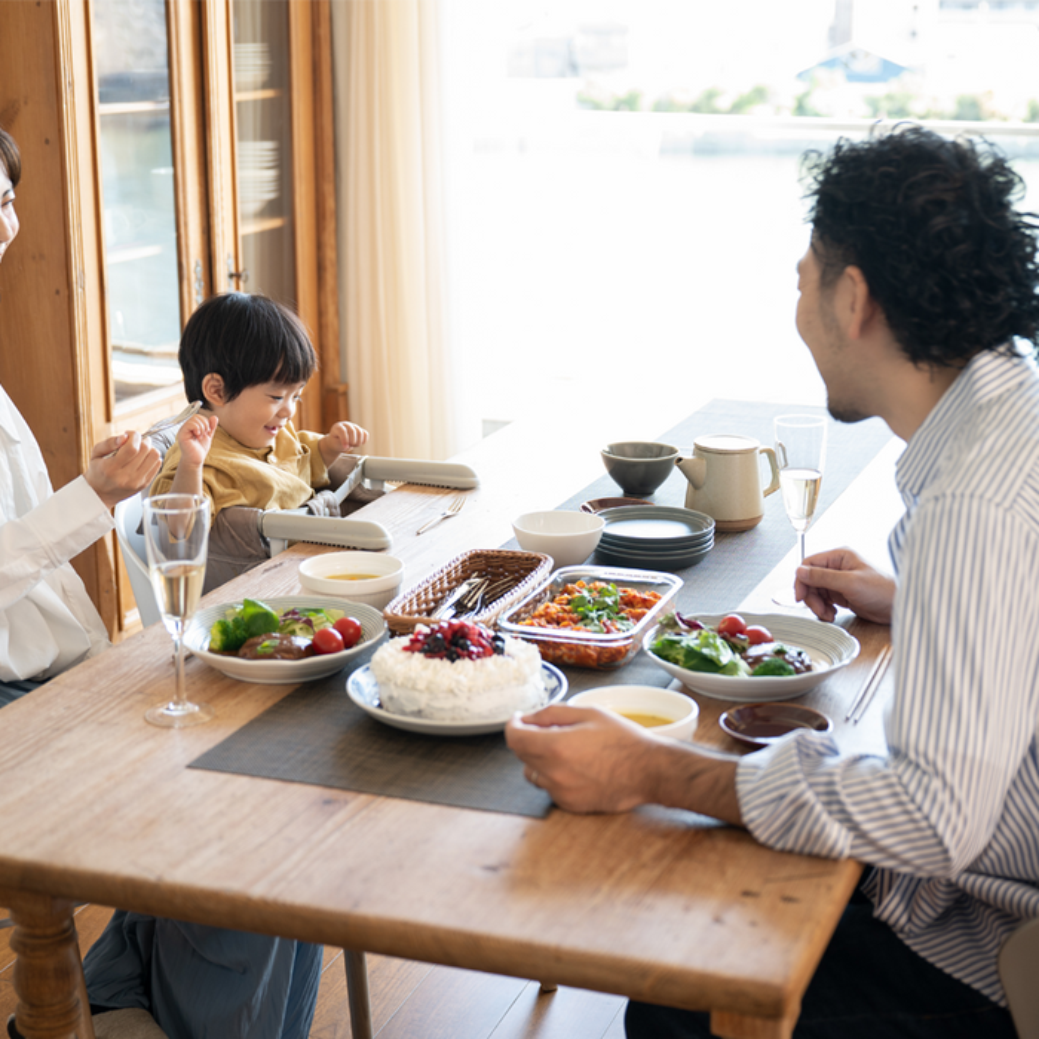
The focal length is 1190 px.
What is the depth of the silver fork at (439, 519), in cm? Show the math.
Opposite edges: (417, 535), (464, 496)
Physical size ≈ 10.1 cm
Size in pixels = √((464 - 417)² + (535 - 496)²) = 61 px
Depth = focal length · physical size / size in pixels = 1190 · 10.1 / 61 = 197.0 cm
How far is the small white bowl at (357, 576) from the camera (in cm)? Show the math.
Opposite edges: (299, 565), (400, 585)
Physical size ≈ 13.7 cm
Size in pixels = √((400 - 299)² + (585 - 565)²) = 103 px
Depth = focal length · physical size / size in pixels = 1190 · 13.7 / 103 = 158.3 cm
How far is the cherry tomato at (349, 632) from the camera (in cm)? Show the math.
Opposite edges: (341, 617), (357, 643)
Physical size ≈ 3.6 cm
Size in pixels = √((357 - 341)² + (643 - 617)²) = 31 px
Depth = focal length · physical size / size in pixels = 1190 · 3.6 / 31 = 138.2 cm
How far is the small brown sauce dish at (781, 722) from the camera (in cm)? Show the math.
Opposite edges: (720, 726), (830, 719)
Physical size ≈ 11.4 cm
Size in pixels = √((830 - 720)² + (726 - 719)²) = 110 px
Depth = focal length · physical size / size in pixels = 1190 · 11.4 / 110 = 123.3 cm
